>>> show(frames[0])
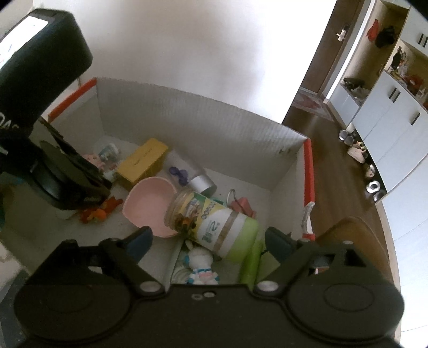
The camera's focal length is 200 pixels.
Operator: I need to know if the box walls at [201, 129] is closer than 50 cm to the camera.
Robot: Yes
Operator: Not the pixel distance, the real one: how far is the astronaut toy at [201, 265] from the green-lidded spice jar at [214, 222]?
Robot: Taking depth into account, the astronaut toy at [201, 265] and the green-lidded spice jar at [214, 222] are 4.4 cm apart.
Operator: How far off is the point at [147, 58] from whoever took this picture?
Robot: The distance between the lens and the point at [147, 58] is 84.4 cm.
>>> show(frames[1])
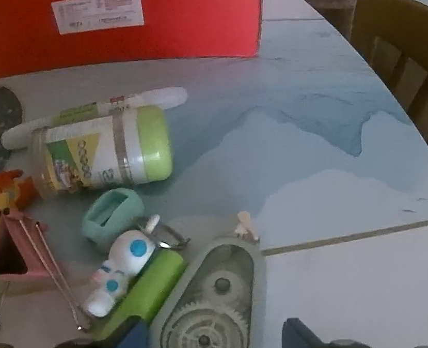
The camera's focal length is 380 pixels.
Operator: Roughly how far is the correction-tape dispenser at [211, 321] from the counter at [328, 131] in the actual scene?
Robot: In the real scene, the correction-tape dispenser at [211, 321] and the counter at [328, 131] are separated by 16.6 cm, point to point.
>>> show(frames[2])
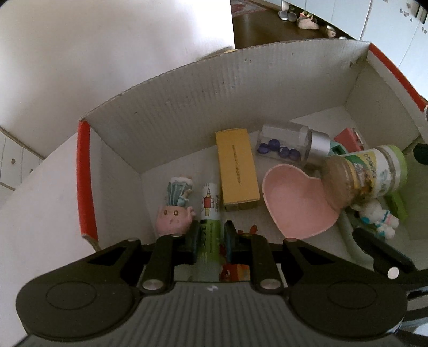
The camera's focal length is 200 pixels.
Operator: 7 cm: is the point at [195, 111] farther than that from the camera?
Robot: Yes
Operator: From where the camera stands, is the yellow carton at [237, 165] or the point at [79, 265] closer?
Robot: The nearer to the camera, of the yellow carton at [237, 165] and the point at [79, 265], is the point at [79, 265].
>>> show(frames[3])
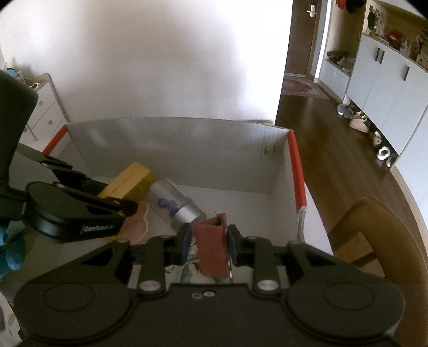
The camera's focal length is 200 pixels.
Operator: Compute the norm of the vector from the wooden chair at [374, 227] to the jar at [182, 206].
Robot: The wooden chair at [374, 227] and the jar at [182, 206] are 29.2 cm apart.
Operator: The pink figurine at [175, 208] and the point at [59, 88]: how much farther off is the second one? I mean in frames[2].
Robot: Measured from the camera, the point at [59, 88] sits behind the pink figurine at [175, 208] by 46.1 cm.
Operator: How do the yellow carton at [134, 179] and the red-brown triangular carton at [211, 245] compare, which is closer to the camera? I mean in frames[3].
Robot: From the camera's viewpoint, the closer of the yellow carton at [134, 179] and the red-brown triangular carton at [211, 245] is the red-brown triangular carton.
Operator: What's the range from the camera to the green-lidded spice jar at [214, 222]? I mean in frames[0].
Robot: The green-lidded spice jar at [214, 222] appears at a camera distance of 16.9 cm.
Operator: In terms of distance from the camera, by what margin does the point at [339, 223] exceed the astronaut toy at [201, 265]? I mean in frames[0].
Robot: Depth-wise, the point at [339, 223] exceeds the astronaut toy at [201, 265] by 12.8 cm.
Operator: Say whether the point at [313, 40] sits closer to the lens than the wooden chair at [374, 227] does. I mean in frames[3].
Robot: No
